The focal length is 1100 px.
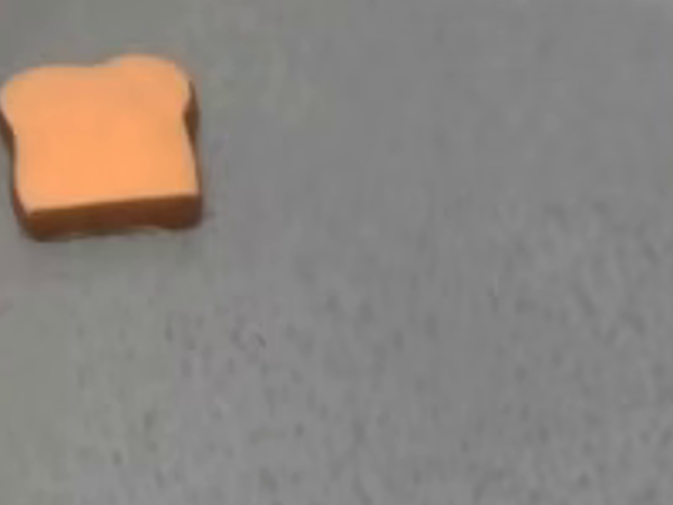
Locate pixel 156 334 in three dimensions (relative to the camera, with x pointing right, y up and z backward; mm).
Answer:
(-75, -34, -447)

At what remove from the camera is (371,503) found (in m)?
0.388

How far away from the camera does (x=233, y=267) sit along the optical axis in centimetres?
48.2

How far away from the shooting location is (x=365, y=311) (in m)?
0.466

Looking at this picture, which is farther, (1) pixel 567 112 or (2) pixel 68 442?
(1) pixel 567 112

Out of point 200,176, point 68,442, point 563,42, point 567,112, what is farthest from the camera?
point 563,42

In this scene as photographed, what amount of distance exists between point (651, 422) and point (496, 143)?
0.191m

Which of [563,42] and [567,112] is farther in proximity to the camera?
[563,42]

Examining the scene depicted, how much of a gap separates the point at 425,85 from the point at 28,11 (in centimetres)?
23.6

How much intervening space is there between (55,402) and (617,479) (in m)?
0.215

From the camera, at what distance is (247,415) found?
1.364 feet

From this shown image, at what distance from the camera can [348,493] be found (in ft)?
1.283

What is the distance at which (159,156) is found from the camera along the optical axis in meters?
0.507

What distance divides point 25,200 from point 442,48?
269 millimetres

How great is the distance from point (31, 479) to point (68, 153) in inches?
6.80

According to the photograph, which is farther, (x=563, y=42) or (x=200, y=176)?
(x=563, y=42)

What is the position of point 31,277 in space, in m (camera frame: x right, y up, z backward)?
(-0.133, -0.011, -0.470)

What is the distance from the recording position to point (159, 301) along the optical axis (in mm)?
464

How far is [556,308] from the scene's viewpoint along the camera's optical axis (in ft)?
1.559

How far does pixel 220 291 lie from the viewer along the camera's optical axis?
18.50 inches

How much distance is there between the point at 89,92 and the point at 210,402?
0.194m

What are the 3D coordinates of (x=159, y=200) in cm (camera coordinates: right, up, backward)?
(-7.9, 2.2, -48.8)

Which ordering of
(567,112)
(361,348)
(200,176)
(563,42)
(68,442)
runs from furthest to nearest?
(563,42) → (567,112) → (200,176) → (361,348) → (68,442)
